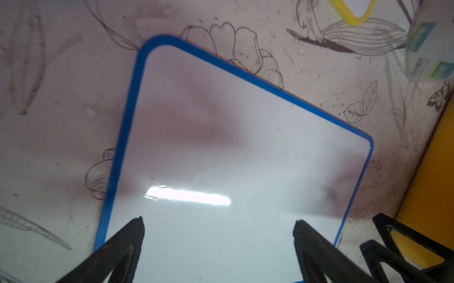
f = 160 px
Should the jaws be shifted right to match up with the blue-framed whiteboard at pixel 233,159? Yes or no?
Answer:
yes
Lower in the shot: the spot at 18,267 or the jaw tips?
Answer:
the spot at 18,267
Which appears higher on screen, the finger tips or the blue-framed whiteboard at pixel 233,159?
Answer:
the blue-framed whiteboard at pixel 233,159
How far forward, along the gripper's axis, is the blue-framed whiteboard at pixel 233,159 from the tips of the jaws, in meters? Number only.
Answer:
0.058
